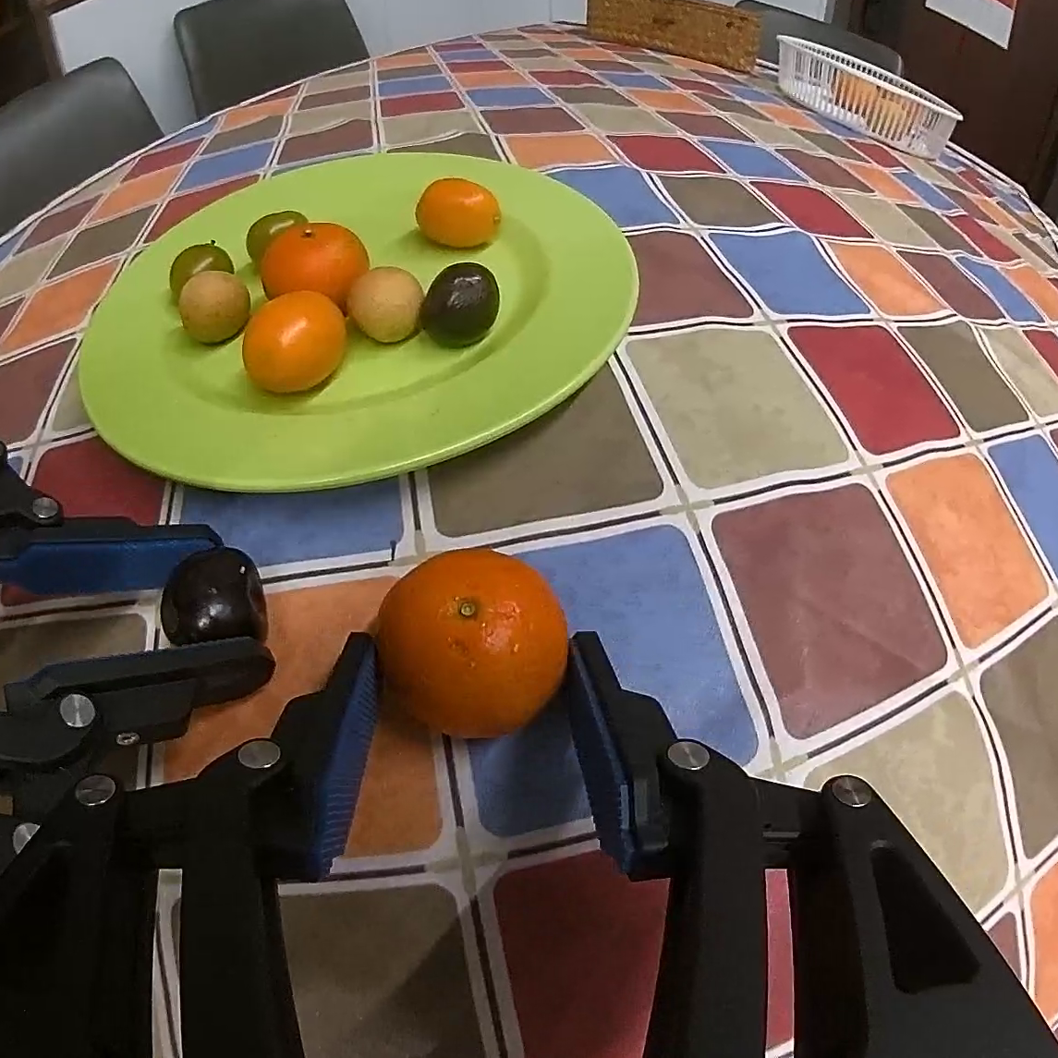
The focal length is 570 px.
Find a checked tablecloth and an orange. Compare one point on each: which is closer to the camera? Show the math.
Checked tablecloth: pixel (835, 431), depth ≈ 17.2 cm
Orange: pixel (473, 640), depth ≈ 10.1 cm
Comparison: 10.1 < 17.2
Answer: orange
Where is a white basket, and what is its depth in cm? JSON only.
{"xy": [866, 91], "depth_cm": 39.7}
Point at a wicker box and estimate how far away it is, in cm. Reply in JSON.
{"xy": [671, 27], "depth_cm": 56.4}
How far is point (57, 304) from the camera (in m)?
0.244
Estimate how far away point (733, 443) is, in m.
0.169
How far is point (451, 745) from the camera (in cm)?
12.0
